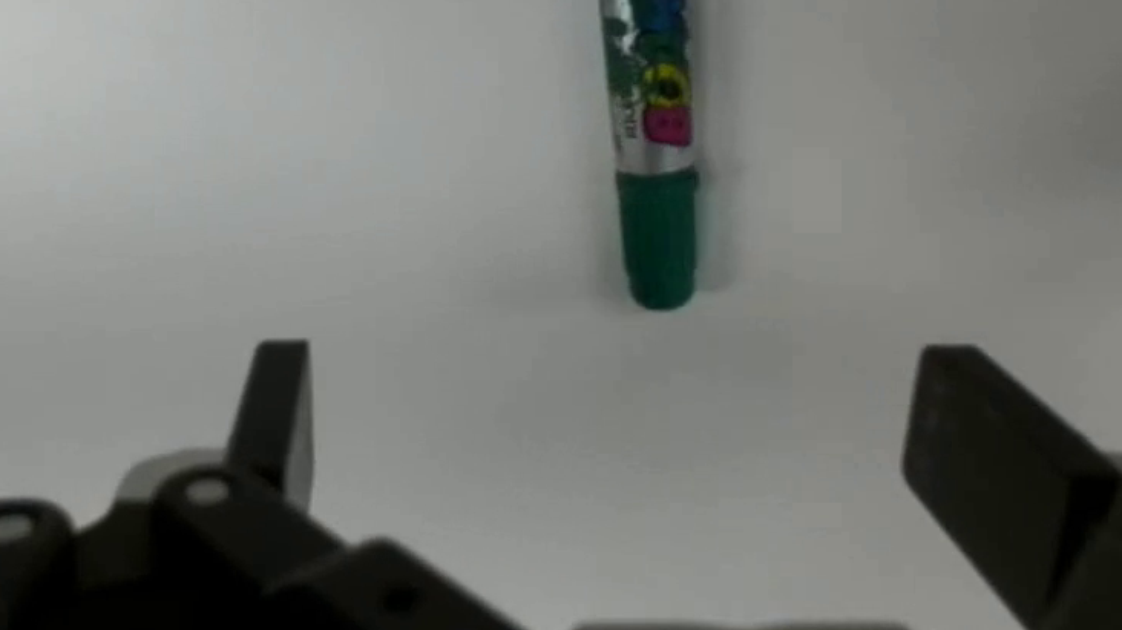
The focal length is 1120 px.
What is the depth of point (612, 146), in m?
0.26
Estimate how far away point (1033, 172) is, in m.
0.23
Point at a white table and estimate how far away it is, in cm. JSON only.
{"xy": [63, 108], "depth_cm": 30.7}
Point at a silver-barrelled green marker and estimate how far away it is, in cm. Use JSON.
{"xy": [644, 2], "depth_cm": 23.0}
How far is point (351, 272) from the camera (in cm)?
29.4
